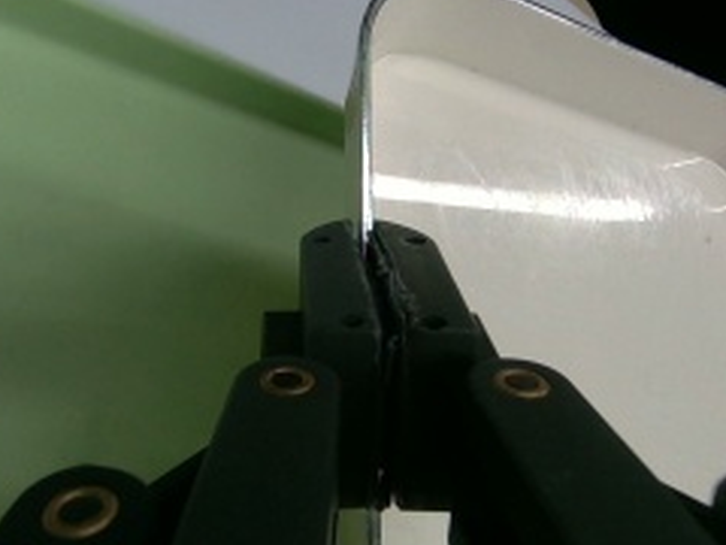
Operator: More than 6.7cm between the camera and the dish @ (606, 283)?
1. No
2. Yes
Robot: 2
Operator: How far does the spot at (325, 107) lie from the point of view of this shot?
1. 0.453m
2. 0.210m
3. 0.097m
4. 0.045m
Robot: 2
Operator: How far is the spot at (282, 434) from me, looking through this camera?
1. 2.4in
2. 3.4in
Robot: 1
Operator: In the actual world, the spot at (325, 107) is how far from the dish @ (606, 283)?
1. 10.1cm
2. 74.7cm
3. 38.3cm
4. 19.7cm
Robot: 1
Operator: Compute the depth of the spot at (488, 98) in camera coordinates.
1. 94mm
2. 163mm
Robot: 2
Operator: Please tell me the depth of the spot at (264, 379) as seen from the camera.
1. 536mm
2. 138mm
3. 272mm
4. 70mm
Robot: 4
